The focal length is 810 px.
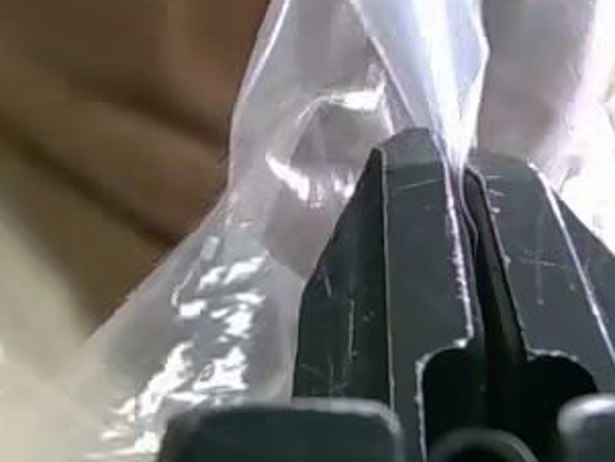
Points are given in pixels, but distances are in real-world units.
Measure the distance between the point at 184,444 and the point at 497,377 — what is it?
0.026m

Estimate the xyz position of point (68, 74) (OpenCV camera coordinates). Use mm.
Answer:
(-41, -27, 140)

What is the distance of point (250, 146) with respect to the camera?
128 mm

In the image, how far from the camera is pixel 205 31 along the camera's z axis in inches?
5.56

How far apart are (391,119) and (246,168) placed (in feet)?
0.088

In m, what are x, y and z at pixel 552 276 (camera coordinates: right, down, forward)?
(0.021, 0.004, 0.070)

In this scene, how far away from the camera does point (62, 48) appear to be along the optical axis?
140 millimetres

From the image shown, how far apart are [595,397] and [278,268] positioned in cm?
6.5

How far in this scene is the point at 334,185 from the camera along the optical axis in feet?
0.387

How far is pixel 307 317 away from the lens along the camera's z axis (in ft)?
0.235

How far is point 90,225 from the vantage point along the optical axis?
139 mm

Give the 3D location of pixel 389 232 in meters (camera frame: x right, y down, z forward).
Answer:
(0.008, 0.000, 0.075)

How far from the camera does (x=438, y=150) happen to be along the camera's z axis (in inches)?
3.61

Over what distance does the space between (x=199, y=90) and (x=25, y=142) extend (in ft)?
0.099

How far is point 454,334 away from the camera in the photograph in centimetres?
6.4

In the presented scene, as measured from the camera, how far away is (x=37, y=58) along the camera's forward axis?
0.461 feet

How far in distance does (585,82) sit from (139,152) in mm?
78
